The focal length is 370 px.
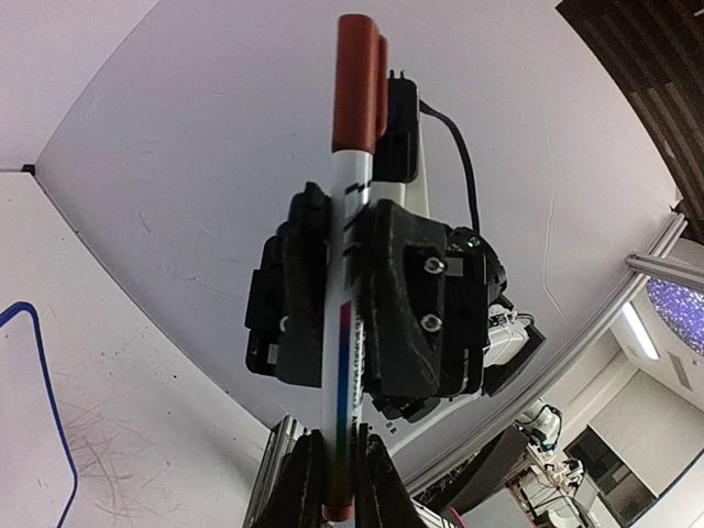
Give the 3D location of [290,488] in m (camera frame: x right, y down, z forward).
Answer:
(-0.010, 0.047, 0.066)

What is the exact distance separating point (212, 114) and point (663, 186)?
90.8cm

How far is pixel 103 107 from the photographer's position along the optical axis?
583mm

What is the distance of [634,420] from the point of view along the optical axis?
3598mm

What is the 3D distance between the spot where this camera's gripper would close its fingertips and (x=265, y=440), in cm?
58.9

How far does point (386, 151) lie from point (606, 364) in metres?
5.85

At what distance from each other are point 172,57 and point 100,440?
2.045 feet

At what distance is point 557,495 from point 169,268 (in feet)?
9.39

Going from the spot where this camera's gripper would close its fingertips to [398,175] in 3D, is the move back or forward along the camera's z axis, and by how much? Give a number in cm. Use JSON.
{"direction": "forward", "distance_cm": 6.7}

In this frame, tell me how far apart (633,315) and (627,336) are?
16.56 inches

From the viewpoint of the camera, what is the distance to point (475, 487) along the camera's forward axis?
108.8cm

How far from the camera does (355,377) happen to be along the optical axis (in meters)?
0.09

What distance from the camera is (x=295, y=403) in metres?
0.66

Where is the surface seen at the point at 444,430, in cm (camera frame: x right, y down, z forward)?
(20.3, 34.3, 67.0)

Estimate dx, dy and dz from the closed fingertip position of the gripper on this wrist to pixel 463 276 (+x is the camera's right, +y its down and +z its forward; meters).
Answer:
(0.052, -0.043, 0.063)

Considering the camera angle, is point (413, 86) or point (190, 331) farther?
point (190, 331)

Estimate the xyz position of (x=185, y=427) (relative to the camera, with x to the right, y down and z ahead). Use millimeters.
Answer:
(-229, 248, 477)

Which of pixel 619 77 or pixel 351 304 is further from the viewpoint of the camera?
pixel 619 77

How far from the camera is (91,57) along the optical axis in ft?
1.72

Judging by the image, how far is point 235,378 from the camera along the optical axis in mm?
641

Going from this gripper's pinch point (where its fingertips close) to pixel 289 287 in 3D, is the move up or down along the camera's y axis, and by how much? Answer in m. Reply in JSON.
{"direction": "up", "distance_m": 0.045}

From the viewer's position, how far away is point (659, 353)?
355.3 cm

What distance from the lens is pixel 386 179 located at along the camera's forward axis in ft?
0.53

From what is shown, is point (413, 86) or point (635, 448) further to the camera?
point (635, 448)

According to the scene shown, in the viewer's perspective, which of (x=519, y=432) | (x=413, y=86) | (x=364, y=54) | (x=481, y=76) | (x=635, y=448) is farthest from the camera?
(x=635, y=448)

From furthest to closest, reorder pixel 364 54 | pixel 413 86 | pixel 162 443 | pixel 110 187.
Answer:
1. pixel 110 187
2. pixel 162 443
3. pixel 413 86
4. pixel 364 54

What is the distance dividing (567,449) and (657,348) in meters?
1.93
